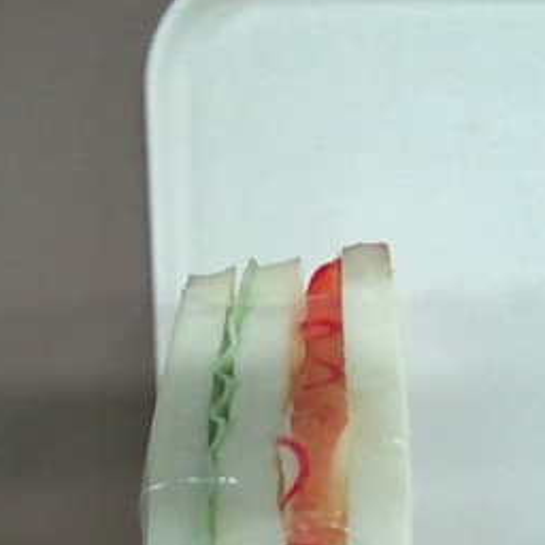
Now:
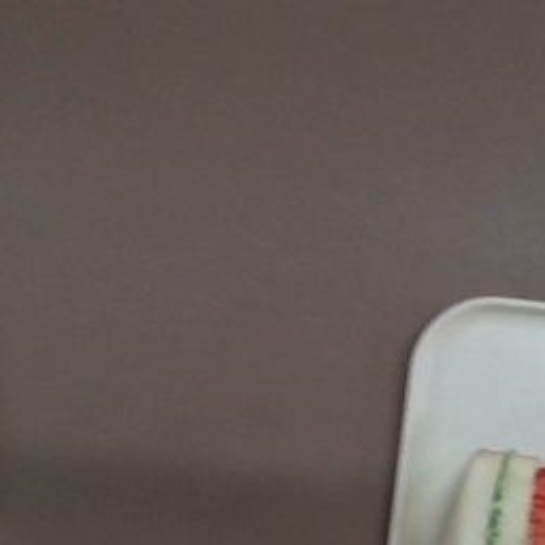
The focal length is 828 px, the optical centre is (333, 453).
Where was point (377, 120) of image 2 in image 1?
out of view
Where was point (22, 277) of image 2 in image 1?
out of view
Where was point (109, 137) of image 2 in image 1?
out of view
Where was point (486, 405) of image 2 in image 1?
[271, 138]
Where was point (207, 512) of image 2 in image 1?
out of view
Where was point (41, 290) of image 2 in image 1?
out of view
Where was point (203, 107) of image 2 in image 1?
out of view
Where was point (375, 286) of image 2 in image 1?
out of view
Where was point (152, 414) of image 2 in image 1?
out of view
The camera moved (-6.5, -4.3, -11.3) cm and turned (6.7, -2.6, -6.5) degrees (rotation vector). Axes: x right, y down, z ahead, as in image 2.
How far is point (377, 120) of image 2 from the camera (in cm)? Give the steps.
Match in image 1: out of view, so can't triangulate
Depth: about 35.7 cm
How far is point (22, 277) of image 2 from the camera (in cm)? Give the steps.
Match in image 1: out of view, so can't triangulate
Depth: about 38.4 cm
